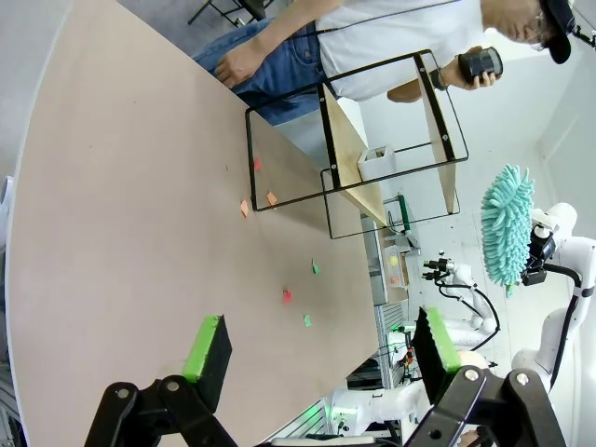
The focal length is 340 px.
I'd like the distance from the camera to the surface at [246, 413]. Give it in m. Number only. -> 0.433
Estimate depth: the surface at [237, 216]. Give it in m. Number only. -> 0.530
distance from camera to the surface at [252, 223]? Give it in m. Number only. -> 0.569
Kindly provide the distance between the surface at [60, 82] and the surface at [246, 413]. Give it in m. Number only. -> 0.480
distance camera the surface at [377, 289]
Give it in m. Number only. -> 2.098
